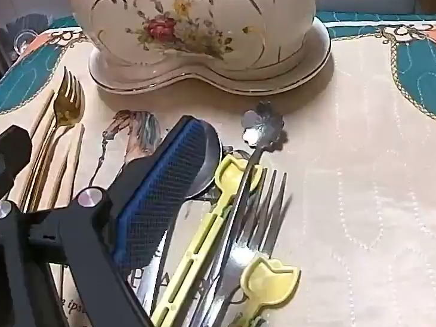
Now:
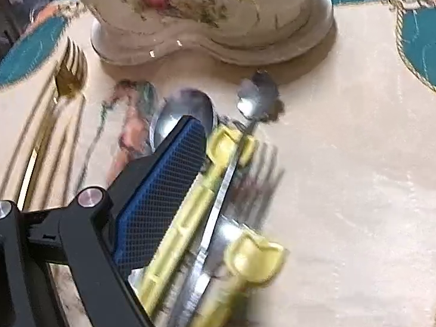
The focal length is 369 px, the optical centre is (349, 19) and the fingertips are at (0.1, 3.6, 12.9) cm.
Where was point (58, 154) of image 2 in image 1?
[57, 182]
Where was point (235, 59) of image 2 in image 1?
[239, 90]
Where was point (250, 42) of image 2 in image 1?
[253, 73]
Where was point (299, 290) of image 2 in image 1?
[314, 309]
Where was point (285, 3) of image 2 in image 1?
[289, 36]
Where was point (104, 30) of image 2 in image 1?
[103, 60]
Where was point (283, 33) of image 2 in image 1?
[285, 65]
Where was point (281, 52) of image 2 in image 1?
[283, 83]
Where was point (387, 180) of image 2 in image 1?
[391, 202]
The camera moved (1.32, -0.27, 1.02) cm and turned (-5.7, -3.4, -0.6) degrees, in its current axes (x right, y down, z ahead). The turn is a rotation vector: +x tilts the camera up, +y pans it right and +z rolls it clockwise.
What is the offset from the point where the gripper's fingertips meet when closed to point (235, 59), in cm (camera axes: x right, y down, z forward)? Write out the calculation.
In image 1: (239, 90)
Lens distortion: small
Without the rotation = (239, 90) rotated by (5.7, 3.4, 0.6) degrees = (263, 51)
Shift in x = 263 − 235 = 28 px
Pixels from centre = 263 − 349 = -86 px
Depth = (focal length × move right − pixels from centre × move ahead) / shift = (369 × 1.32 − (-86) × 1.02) / 28 = (487.08 − (-87.72)) / 28 = 574.8 / 28 = 20.5 cm
Right of the camera ≈ -6.6 cm
Down from the camera ≈ 2.4 cm
From the fingertips = (right, down, depth) − fingertips = (-6.6, 2.4, 20.5) − (0.1, 3.6, 12.9) = (-6.7, -1.2, 7.6) cm
Between the fingers? no
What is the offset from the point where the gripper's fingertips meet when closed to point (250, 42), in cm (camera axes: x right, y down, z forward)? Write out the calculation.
In image 1: (253, 73)
Lens distortion: small
Without the rotation = (253, 73) rotated by (5.7, 3.4, 0.6) degrees = (276, 35)
Shift in x = 276 − 250 = 26 px
Pixels from centre = 276 − 349 = -73 px
Depth = (focal length × move right − pixels from centre × move ahead) / shift = (369 × 1.32 − (-73) × 1.02) / 26 = (487.08 − (-74.46)) / 26 = 561.54 / 26 = 21.6 cm
Right of the camera ≈ -6.0 cm
Down from the camera ≈ 1.4 cm
From the fingertips = (right, down, depth) − fingertips = (-6.0, 1.4, 21.6) − (0.1, 3.6, 12.9) = (-6.1, -2.2, 8.7) cm
Between the fingers? no
